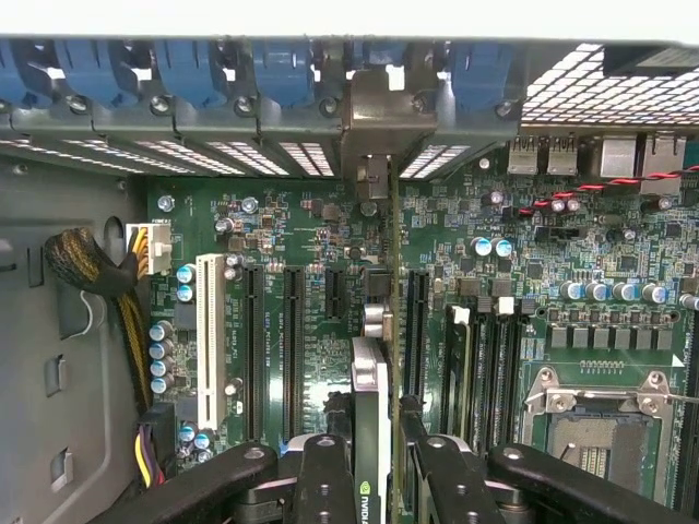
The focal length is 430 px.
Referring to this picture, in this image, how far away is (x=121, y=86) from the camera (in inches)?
3.65

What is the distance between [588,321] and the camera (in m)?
0.215

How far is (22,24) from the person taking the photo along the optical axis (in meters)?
0.061

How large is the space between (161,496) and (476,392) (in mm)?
172

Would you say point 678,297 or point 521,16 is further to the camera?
point 678,297

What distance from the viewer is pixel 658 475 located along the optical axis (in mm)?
223

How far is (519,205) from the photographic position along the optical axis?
211mm

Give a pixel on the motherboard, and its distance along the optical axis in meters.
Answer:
(296,225), 0.214 meters

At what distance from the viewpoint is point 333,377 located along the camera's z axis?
0.221 metres

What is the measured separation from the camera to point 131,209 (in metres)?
0.213

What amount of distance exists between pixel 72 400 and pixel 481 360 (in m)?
0.185

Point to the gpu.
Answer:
(369, 383)

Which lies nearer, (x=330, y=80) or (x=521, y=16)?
(x=521, y=16)

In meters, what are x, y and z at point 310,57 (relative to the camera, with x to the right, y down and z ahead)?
(-0.008, -0.045, 0.091)

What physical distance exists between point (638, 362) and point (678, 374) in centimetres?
2.2

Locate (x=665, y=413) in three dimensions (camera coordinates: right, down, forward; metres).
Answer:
(0.163, 0.075, 0.218)

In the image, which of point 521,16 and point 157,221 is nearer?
point 521,16

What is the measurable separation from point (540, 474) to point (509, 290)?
13.0 centimetres

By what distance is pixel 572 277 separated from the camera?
21.4cm
